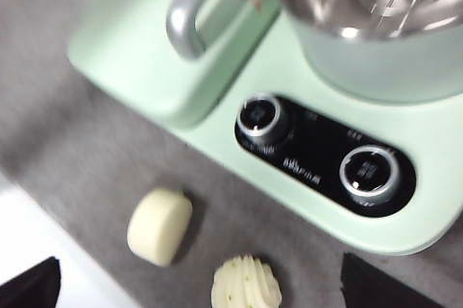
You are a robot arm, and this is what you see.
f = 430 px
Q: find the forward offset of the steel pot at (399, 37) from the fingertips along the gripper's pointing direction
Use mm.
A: About 118 mm
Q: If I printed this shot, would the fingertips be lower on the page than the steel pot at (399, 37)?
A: Yes
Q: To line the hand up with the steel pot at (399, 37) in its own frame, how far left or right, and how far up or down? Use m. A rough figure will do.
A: Right 0.10 m, then up 0.05 m
